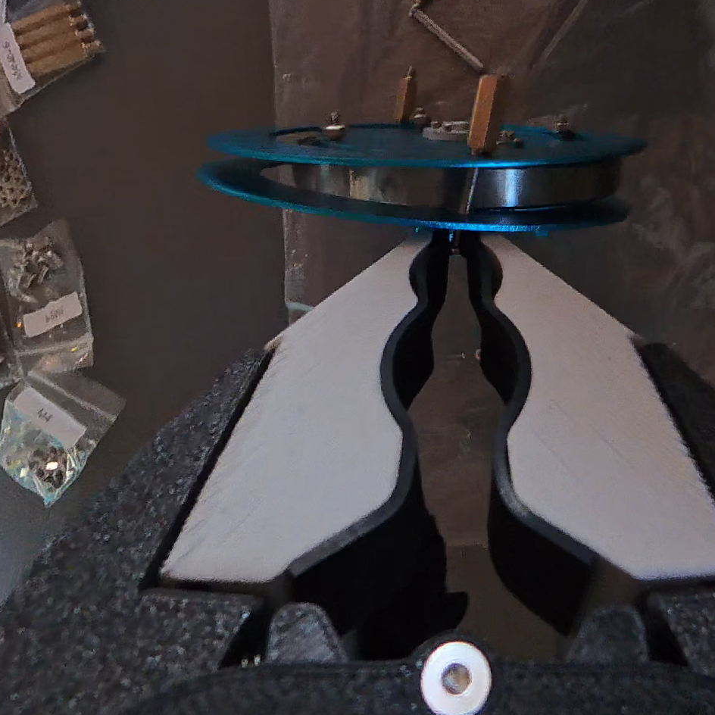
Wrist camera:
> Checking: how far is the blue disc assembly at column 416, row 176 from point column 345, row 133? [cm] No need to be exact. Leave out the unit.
4
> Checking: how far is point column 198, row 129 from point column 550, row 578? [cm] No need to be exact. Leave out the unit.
24
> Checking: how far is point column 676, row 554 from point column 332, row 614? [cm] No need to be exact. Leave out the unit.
4
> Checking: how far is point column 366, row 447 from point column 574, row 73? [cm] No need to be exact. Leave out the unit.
19
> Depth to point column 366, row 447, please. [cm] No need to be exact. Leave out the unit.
8
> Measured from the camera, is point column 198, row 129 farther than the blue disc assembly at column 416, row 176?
yes
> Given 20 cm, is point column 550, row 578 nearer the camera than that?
yes
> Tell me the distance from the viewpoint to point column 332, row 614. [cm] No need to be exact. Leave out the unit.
8
